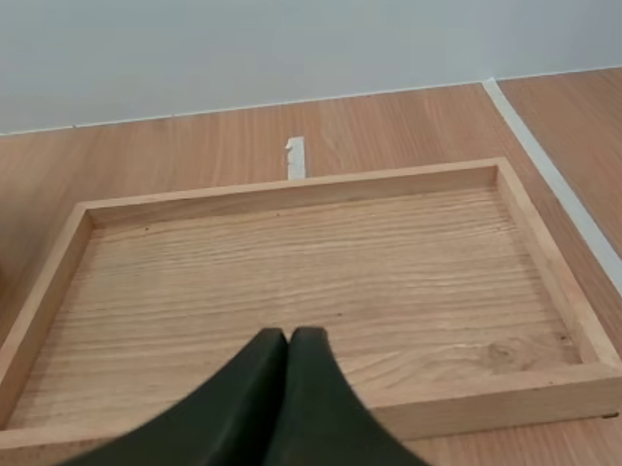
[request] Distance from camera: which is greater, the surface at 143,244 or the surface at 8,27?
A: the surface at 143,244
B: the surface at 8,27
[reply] B
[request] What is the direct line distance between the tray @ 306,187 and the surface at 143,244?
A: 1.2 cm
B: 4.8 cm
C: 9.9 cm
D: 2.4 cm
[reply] C
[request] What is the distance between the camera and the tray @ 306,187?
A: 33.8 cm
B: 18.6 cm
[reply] A
